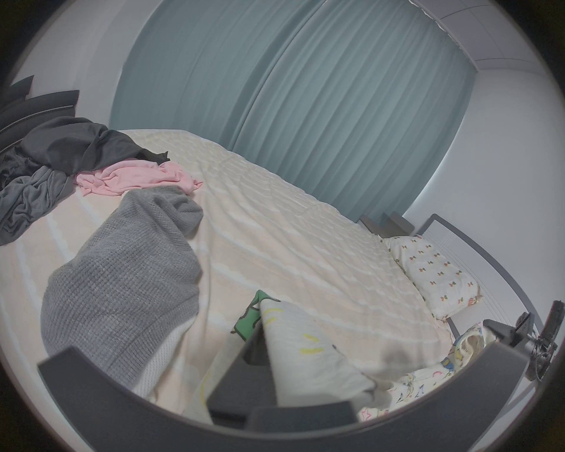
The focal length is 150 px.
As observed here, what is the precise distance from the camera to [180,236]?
166 millimetres

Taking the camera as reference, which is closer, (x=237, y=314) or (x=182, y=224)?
(x=237, y=314)

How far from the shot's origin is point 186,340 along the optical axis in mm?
121

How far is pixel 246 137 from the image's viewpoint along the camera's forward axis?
107.5 centimetres

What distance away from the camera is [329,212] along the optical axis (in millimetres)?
857

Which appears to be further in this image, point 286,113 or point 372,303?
point 286,113

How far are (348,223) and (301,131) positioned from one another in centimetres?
77.1

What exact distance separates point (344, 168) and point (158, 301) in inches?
53.47

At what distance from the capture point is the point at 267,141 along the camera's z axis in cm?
110.1

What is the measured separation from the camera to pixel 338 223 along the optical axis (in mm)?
770

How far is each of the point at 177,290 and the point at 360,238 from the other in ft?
2.722

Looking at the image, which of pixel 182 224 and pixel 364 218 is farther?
pixel 364 218

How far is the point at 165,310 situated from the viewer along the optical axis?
10.0 cm

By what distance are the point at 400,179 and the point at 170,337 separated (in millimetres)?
1687

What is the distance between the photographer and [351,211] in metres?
1.364

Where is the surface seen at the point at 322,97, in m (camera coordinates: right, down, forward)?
(0.304, -0.953, 0.909)

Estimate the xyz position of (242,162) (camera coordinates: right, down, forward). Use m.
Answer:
(-0.212, -0.347, 0.793)

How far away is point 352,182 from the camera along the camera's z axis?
1224 mm

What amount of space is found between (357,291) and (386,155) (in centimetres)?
126.2

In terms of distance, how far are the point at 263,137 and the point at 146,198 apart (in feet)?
3.700

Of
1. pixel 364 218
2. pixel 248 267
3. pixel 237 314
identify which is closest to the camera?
pixel 237 314

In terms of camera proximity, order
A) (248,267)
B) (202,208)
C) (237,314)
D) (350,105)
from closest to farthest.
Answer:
1. (237,314)
2. (248,267)
3. (202,208)
4. (350,105)

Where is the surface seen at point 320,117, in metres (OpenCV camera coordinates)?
(0.298, -0.823, 0.989)
